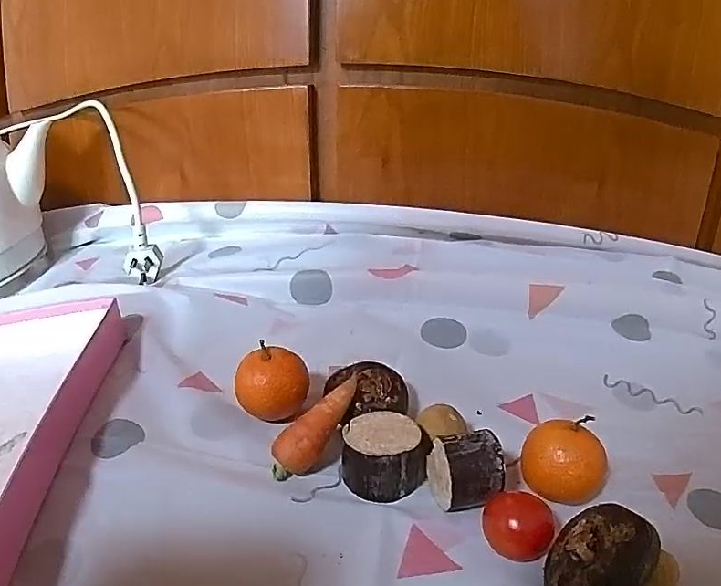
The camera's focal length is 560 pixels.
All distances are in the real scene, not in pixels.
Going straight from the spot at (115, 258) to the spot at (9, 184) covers 13.2 cm.
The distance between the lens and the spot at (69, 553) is 19.4 cm.
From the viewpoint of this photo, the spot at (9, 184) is 44.7 cm away.
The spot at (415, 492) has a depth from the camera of 23.6 cm.
